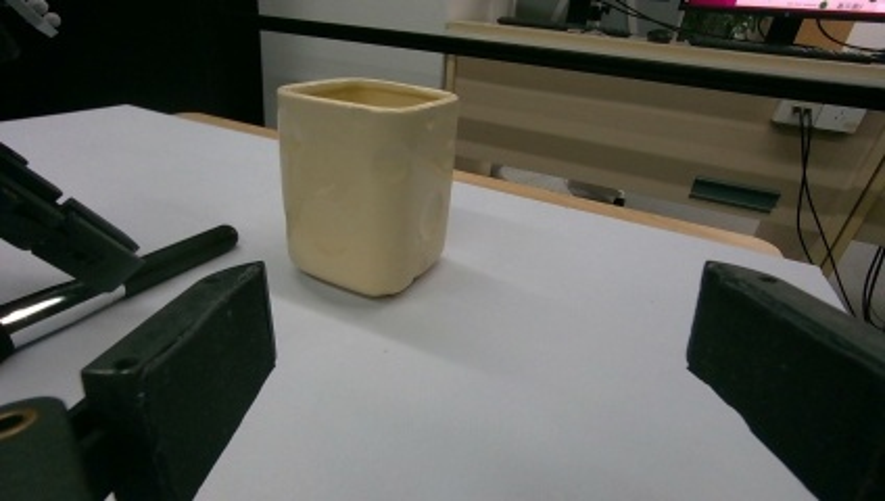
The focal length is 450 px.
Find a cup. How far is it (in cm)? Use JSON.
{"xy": [366, 182], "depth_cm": 22.5}
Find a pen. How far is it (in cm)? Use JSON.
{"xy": [172, 255], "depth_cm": 26.3}
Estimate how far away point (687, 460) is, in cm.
18.4
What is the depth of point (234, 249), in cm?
30.3
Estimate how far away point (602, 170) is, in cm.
138.4
